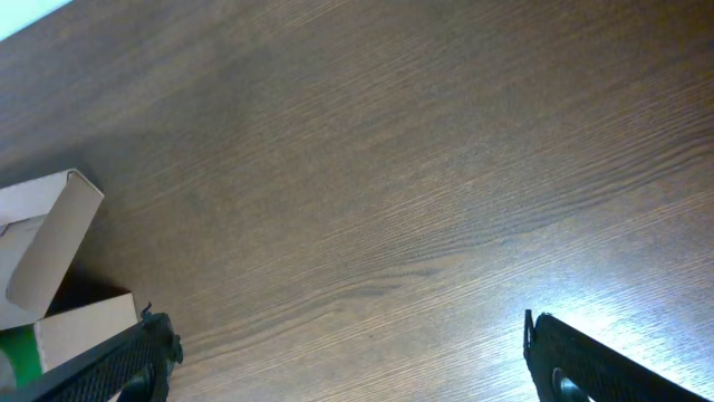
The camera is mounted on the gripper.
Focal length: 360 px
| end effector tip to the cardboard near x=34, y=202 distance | 44.6 cm. |
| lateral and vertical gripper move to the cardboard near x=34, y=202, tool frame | Left: 34.3 cm; down: 9.0 cm. |
